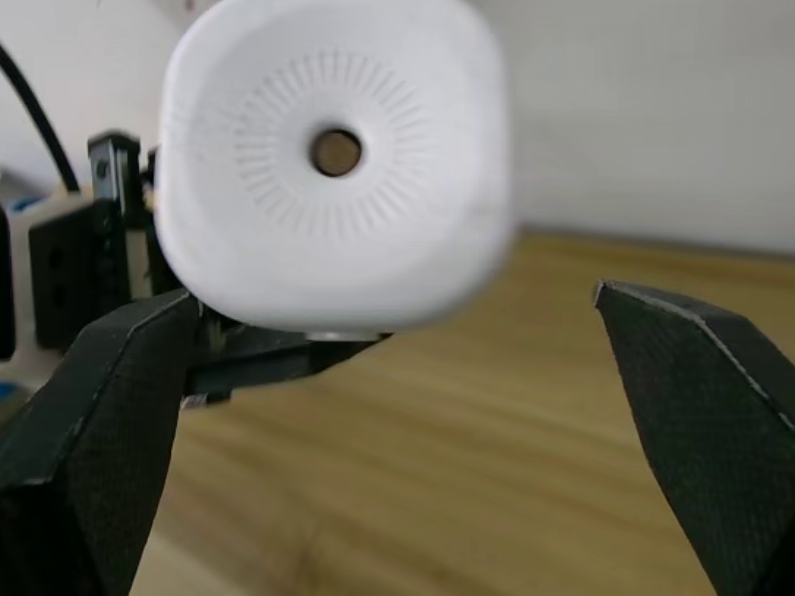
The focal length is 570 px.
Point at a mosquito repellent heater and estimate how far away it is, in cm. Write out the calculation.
Location: (336, 167)
Endpoints: (161, 126), (508, 126)
Size in the image = 508 - 161 = 347 px
Actual size ≈ 5.0 cm
Depth = focal length × actual size / size in the image = 570 × 5.0 / 347 = 8.2 cm
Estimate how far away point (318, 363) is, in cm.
13.9
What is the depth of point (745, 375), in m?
0.067
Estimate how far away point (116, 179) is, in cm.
16.1
